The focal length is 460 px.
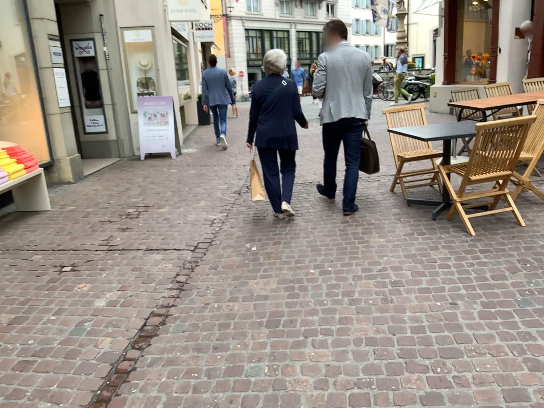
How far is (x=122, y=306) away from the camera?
3.09 m

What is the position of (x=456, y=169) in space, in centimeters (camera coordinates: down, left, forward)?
(-28, -149, 369)

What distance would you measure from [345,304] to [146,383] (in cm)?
125

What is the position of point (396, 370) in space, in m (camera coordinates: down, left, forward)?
(0.80, -0.60, 2.20)

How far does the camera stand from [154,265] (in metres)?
3.71

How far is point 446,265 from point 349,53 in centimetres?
212

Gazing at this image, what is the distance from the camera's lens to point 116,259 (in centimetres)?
386

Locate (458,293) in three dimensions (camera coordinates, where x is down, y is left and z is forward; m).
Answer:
(0.55, -1.15, 2.82)

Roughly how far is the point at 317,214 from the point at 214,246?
117 cm

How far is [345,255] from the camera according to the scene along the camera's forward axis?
3593mm

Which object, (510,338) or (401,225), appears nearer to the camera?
(510,338)

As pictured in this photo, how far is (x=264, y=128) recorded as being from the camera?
14.0ft

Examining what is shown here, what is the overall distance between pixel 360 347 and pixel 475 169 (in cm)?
193

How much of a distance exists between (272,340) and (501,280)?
1519mm

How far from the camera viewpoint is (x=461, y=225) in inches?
157

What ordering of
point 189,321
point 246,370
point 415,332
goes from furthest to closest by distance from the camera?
1. point 189,321
2. point 415,332
3. point 246,370

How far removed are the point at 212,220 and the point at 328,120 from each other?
155 centimetres

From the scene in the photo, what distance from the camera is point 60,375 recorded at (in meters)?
2.42

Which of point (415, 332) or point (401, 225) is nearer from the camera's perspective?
point (415, 332)

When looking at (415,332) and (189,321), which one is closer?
(415,332)

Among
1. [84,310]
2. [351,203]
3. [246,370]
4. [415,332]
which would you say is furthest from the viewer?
[351,203]

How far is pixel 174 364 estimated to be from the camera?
2.46 m

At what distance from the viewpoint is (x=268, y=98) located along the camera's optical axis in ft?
13.8
